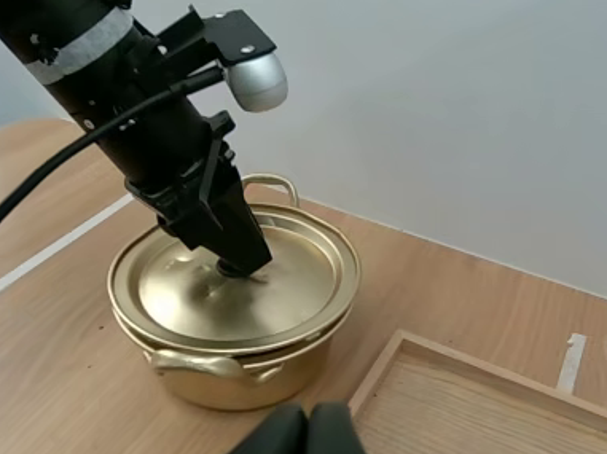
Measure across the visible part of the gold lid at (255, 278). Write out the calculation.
Physical span ≈ 16.5 cm
Opposite edges: (117, 312), (355, 254)
Span in the image = sqrt((355 - 117)^2 + (312 - 254)^2) = 245 px
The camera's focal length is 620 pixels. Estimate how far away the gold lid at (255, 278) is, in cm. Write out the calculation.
Depth = focal length * physical span / span in the image = 620 * 16.5 / 245 = 41.8 cm
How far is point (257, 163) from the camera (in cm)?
64.2
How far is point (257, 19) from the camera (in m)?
0.541
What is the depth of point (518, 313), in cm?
53.0
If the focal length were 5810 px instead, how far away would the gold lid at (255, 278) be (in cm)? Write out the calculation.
Depth = focal length * physical span / span in the image = 5810 * 16.5 / 245 = 391.3 cm
